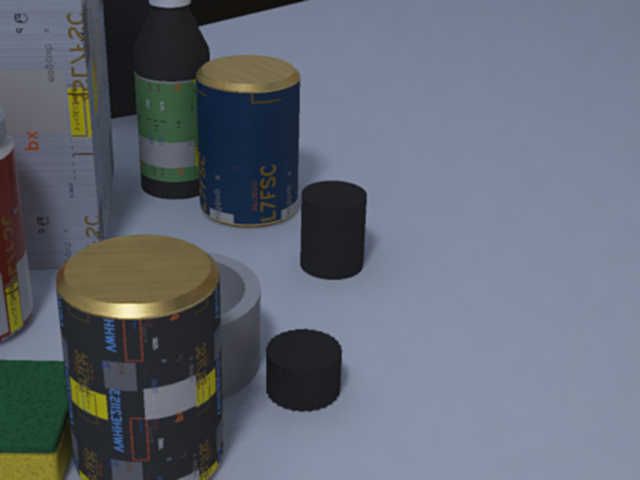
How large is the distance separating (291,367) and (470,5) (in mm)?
898

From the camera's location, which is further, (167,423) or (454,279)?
(454,279)

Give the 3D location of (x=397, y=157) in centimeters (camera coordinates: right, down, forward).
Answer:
(6.6, -7.0, 87.5)

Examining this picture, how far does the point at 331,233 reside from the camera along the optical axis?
66.9 centimetres

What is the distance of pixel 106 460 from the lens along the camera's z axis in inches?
18.74

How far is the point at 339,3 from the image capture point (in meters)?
1.326

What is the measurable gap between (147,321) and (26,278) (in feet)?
0.654

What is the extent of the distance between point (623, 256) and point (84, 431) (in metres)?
0.417

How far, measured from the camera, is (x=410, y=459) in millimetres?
523

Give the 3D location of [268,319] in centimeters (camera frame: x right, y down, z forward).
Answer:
(-3.2, 5.0, 63.9)

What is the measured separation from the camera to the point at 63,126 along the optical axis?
0.642 meters

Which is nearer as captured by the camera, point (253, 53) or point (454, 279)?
point (454, 279)

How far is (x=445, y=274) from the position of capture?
0.696 meters

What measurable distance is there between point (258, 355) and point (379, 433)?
3.44 inches

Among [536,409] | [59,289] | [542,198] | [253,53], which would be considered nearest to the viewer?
[59,289]

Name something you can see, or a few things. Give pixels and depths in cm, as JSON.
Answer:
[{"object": "cap", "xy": [303, 370], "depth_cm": 54.4}, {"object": "bottle", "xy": [169, 99], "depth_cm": 75.1}]

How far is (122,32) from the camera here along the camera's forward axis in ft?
2.975

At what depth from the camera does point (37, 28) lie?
24.09 inches
